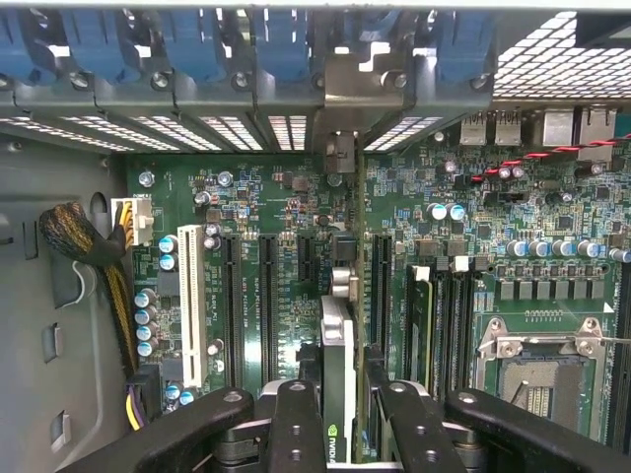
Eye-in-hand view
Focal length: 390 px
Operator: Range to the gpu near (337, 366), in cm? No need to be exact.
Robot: Somewhere near 14 centimeters.
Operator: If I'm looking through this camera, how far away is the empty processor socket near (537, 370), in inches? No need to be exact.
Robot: Looks like 9 inches.
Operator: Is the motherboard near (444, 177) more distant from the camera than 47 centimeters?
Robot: no
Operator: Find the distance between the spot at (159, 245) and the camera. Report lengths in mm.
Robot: The camera is 208 millimeters from the spot at (159, 245).
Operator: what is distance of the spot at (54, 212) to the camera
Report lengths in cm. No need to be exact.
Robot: Estimated at 14 centimeters.
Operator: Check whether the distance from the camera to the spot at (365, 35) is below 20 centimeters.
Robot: yes
